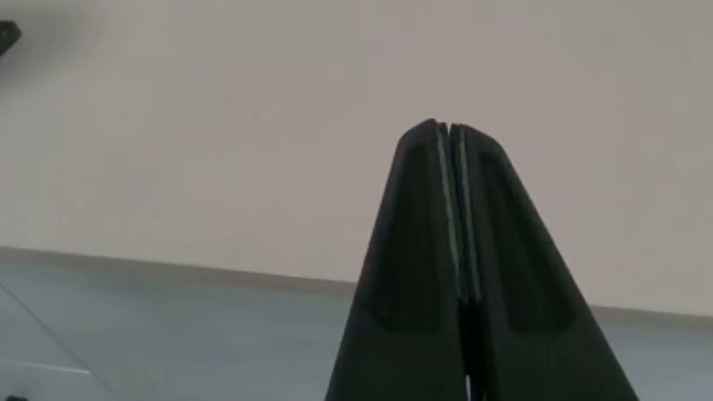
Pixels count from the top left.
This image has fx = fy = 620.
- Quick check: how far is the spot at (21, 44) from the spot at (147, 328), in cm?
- About 28.3 cm, straight-line.
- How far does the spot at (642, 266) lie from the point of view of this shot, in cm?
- It's 34.7 cm away.
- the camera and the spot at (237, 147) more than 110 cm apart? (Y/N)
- N.
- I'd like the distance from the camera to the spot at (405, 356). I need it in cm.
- Somewhere near 7.3 cm.
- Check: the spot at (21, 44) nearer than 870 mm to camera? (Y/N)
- Y.
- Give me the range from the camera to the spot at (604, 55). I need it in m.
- The camera is 0.465 m from the spot at (604, 55).
